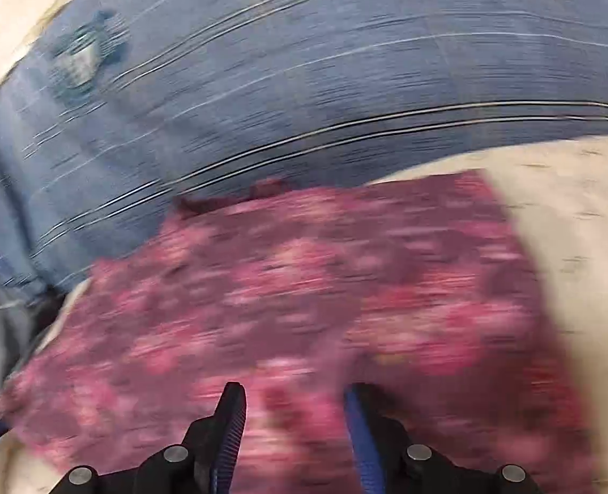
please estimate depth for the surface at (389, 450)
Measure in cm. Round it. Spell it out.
seven centimetres
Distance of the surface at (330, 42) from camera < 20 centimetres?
no
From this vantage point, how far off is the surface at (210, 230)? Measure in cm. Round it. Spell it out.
twenty-nine centimetres
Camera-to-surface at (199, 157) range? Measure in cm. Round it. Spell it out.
thirty-three centimetres
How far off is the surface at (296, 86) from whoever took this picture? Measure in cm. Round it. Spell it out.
twenty-nine centimetres
